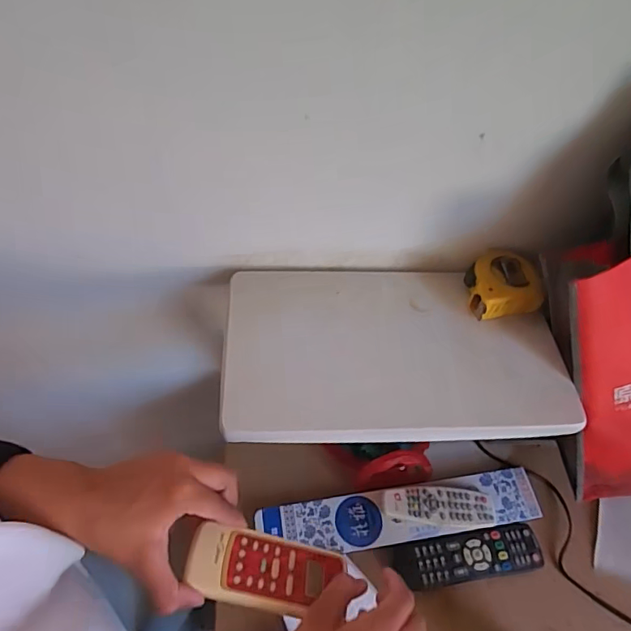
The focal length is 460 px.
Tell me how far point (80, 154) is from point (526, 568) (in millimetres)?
658

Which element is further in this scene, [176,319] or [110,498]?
[176,319]

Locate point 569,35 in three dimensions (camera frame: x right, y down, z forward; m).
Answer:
(0.173, -0.190, 0.313)

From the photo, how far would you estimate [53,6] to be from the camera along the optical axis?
22.8 cm

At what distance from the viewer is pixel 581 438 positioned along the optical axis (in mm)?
512

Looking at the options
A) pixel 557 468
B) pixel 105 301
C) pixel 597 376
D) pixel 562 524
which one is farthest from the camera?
pixel 557 468

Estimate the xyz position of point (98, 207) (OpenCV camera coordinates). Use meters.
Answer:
(-0.202, -0.101, 0.429)

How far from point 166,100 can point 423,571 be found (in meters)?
0.56

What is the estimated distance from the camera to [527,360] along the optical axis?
18.78 inches

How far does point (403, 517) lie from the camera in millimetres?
573

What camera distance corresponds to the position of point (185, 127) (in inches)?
12.73

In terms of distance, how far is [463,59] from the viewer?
0.969 ft

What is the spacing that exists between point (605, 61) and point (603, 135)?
0.08 metres

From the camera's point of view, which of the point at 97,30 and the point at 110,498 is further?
the point at 110,498

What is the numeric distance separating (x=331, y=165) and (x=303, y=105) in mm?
91

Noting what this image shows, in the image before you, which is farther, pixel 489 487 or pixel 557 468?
pixel 557 468

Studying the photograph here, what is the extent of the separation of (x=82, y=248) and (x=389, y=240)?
326 mm

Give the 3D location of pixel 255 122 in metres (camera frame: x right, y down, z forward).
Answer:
(-0.041, -0.132, 0.316)

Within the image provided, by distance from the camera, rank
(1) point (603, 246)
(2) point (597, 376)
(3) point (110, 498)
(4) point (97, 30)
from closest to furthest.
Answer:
1. (4) point (97, 30)
2. (3) point (110, 498)
3. (1) point (603, 246)
4. (2) point (597, 376)

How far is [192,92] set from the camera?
0.921ft

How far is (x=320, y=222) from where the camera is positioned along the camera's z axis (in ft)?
1.53

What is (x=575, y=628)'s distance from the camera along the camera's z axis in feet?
1.78

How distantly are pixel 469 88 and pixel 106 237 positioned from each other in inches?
14.17
